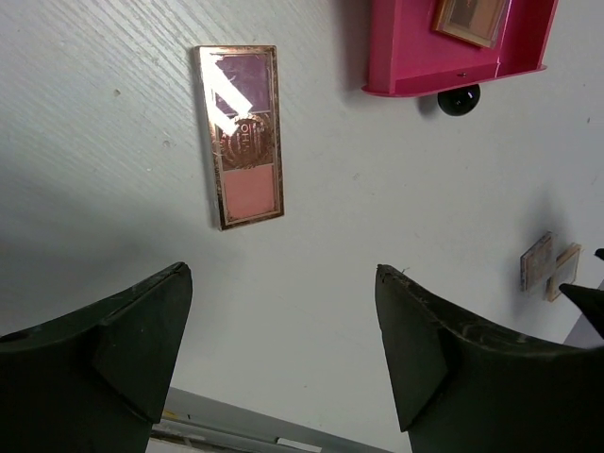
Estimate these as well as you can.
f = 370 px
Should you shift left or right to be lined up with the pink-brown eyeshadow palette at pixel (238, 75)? left
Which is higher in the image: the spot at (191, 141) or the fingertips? the spot at (191, 141)
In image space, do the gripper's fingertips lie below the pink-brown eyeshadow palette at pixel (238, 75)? yes
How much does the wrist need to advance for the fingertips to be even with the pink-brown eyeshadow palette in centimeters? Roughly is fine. 11
